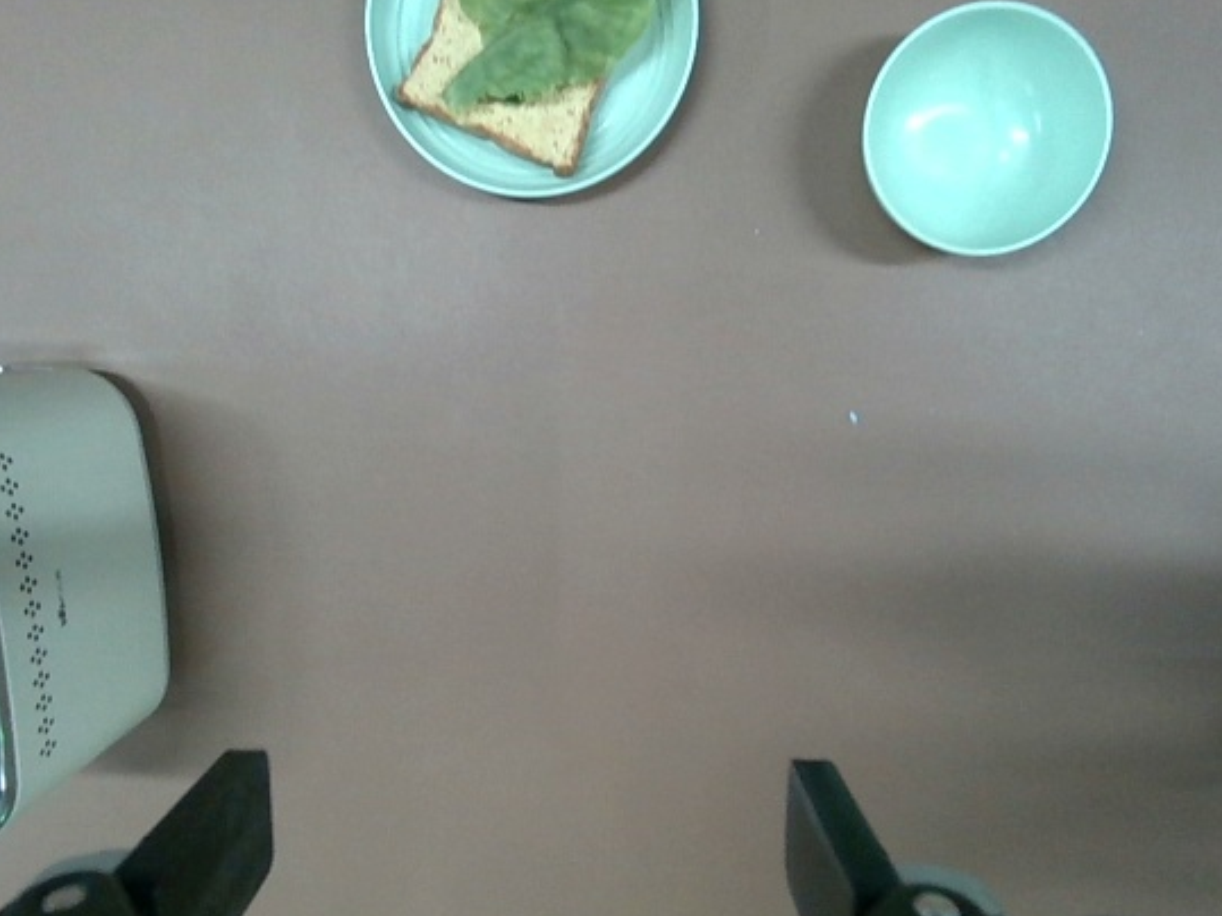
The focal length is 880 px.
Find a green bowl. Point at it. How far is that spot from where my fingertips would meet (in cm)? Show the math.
Where the fingertips would meet: pixel (530, 806), depth ≈ 16.4 cm
Green bowl: pixel (985, 125), depth ≈ 51.9 cm
Ahead = object depth − fingertip depth = 51.9 − 16.4 = 35.5 cm
Right of the fingertips ≈ 24.8 cm
Down from the fingertips ≈ -27.0 cm
Total distance = √(ahead² + right² + down²) = √(35.5² + 24.8² + (-27.0)²) = 51.0 cm
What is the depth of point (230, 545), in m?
0.601
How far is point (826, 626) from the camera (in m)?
0.584
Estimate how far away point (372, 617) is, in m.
0.603
